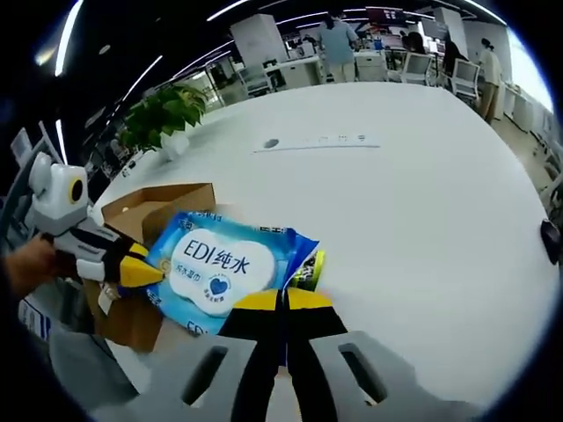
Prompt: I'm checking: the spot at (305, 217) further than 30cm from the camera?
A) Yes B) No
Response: B

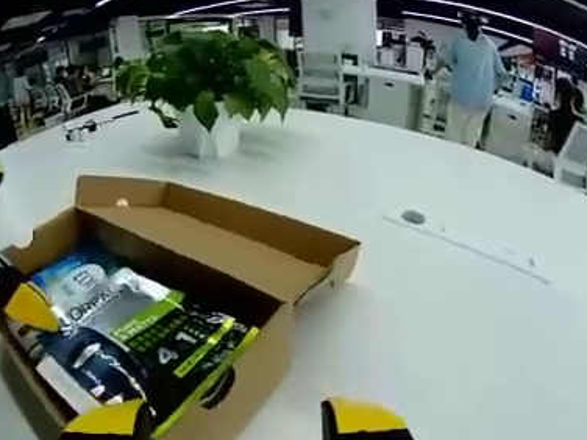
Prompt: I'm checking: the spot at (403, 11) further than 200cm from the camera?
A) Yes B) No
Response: A

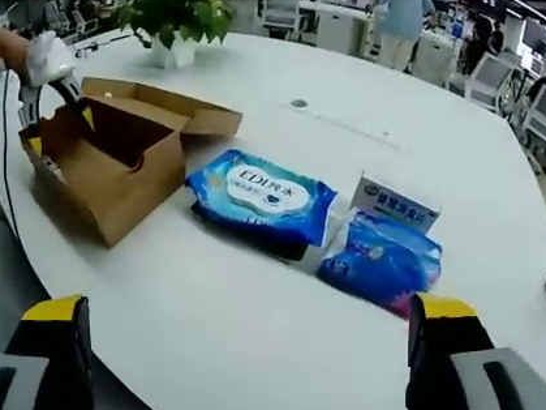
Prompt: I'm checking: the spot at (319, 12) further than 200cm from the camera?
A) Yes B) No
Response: A

